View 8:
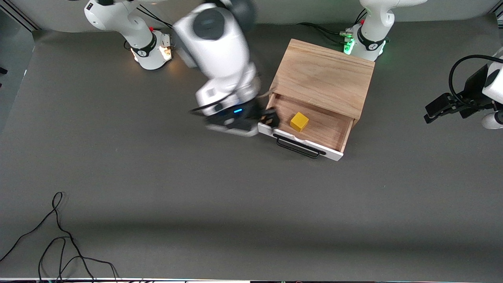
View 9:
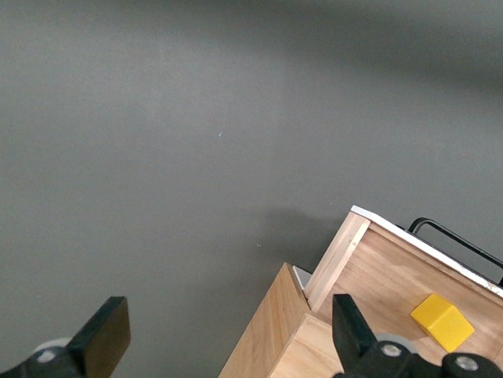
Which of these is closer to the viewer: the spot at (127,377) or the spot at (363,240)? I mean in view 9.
The spot at (363,240)
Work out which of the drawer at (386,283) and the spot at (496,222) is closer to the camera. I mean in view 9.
The drawer at (386,283)
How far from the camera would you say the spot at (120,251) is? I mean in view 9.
61.7 centimetres
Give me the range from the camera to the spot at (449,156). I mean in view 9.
61.3 centimetres
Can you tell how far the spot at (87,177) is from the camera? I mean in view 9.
60.0 centimetres
